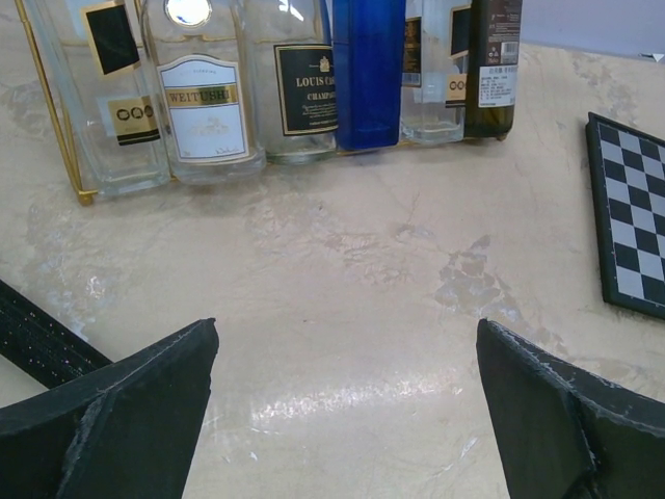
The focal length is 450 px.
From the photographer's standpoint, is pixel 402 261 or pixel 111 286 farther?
pixel 402 261

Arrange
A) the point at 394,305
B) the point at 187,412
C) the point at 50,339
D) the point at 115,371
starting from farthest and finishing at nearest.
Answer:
the point at 394,305, the point at 50,339, the point at 187,412, the point at 115,371

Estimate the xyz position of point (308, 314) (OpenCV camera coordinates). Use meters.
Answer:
(-0.022, 0.062, 0.431)

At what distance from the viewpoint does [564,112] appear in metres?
0.66

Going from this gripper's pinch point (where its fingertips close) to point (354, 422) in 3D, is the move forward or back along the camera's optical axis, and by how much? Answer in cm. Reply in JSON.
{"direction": "forward", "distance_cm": 24.5}

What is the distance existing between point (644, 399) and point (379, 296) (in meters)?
0.38

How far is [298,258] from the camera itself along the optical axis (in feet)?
1.50

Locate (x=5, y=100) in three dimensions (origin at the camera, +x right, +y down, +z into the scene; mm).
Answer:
(-322, -148, 469)

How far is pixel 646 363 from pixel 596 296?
0.09 m

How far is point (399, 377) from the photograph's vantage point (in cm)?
41.9

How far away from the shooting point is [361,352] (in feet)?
1.39

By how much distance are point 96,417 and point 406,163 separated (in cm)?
49.8

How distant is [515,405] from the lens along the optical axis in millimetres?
105

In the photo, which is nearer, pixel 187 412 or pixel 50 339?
pixel 187 412

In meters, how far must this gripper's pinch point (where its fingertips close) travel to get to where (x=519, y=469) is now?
0.07

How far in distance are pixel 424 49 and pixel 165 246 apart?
0.34 meters

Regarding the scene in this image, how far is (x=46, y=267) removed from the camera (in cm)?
40.2

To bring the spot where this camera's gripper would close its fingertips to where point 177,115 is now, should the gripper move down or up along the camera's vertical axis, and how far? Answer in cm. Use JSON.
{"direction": "up", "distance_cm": 13.7}

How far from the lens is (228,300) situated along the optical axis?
42.1 cm

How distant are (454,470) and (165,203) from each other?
371 mm

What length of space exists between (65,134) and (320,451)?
36.4 centimetres

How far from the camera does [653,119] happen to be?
712mm

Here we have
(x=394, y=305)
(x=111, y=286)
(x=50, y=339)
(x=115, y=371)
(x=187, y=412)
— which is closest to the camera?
(x=115, y=371)

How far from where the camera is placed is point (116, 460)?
3.56 inches

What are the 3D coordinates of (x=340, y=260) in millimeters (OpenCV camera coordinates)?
(9, 11, 464)

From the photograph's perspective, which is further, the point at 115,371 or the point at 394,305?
the point at 394,305

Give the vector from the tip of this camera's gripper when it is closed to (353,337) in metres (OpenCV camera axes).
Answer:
(0.016, 0.059, 0.281)
